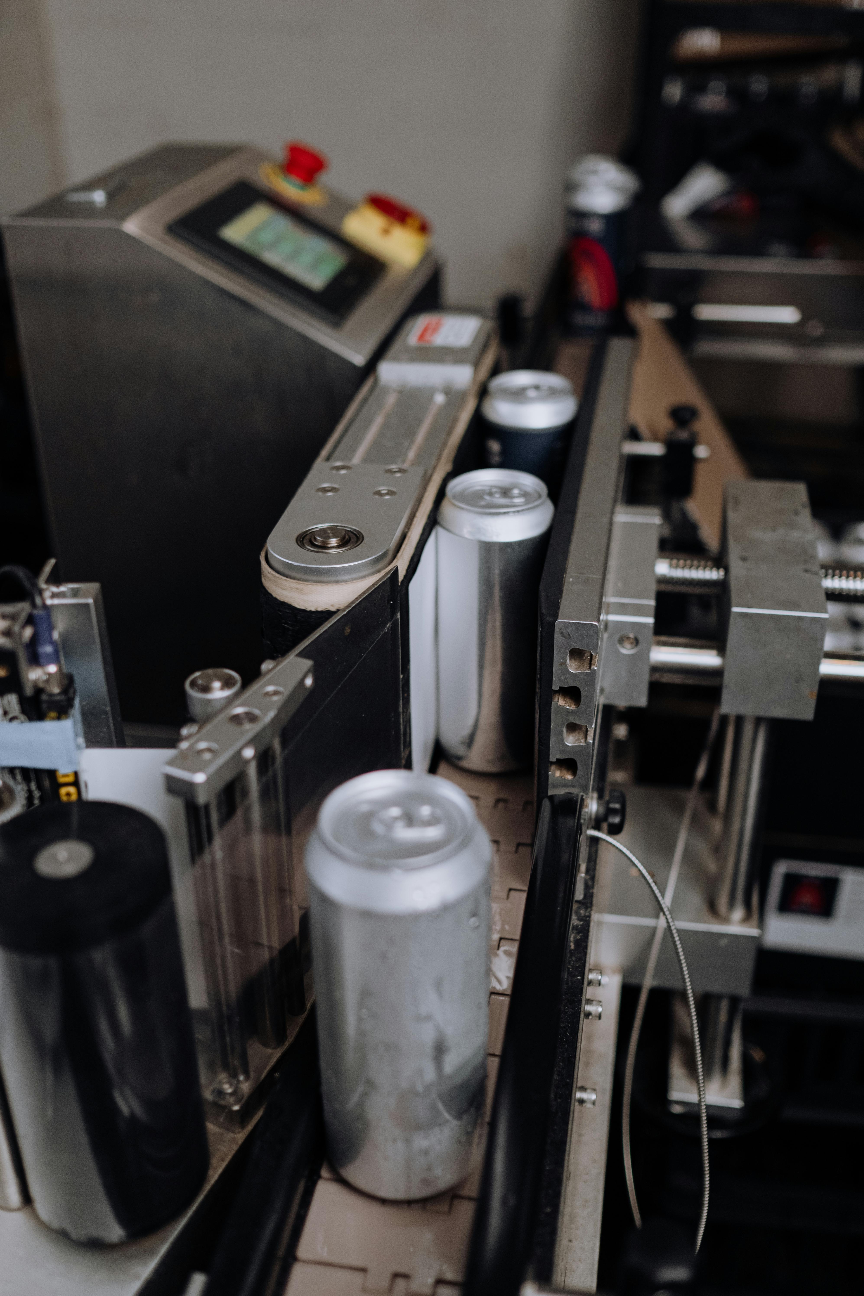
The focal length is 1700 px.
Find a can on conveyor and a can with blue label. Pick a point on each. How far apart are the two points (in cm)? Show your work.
Can on conveyor: pixel (399, 980), depth: about 65.1 cm
Can with blue label: pixel (597, 240), depth: about 125.2 cm
Gap in the image plane: about 44.9 cm
Depth gap = 125.2 - 65.1 = 60.1 cm
Total distance = sqrt(gap in the image plane^2 + depth gap^2) = sqrt(44.9^2 + 60.1^2) = 75.0 cm
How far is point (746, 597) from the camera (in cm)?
84.8
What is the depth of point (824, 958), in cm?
115.2
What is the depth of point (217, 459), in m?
1.098
